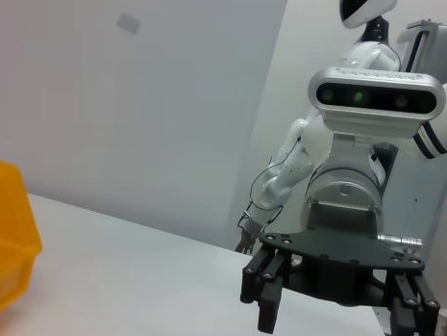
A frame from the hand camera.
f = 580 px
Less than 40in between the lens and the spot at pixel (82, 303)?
yes

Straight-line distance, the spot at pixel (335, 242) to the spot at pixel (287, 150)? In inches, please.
My estimate is 66.1in.

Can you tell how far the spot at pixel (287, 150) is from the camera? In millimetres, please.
It's about 2078mm away.

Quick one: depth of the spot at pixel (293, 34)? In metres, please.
Around 2.473m.

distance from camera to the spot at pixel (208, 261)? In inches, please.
Roughly 28.5in.

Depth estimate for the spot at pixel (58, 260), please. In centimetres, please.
It's about 60.8cm away.

